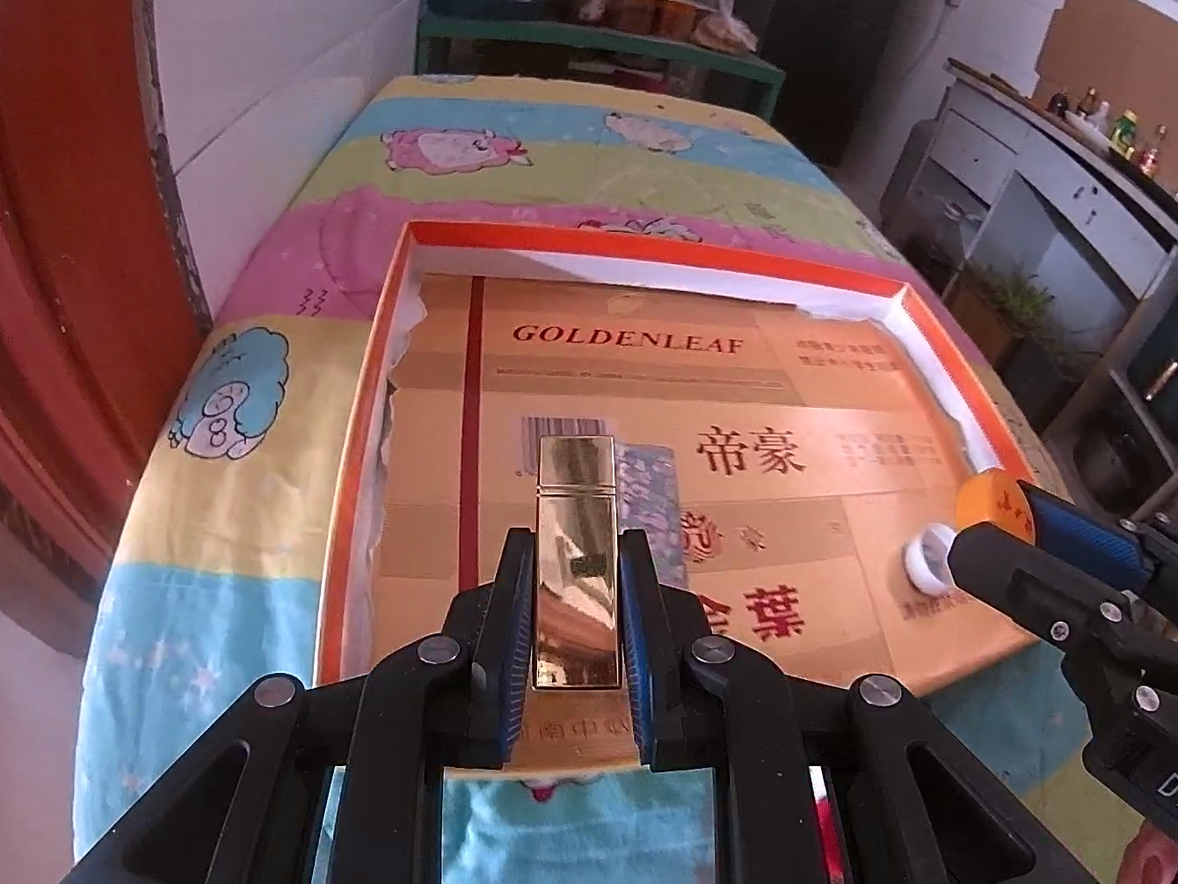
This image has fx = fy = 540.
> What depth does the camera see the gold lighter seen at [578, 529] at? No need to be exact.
12 cm.
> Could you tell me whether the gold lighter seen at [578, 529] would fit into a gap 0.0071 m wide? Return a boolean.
False
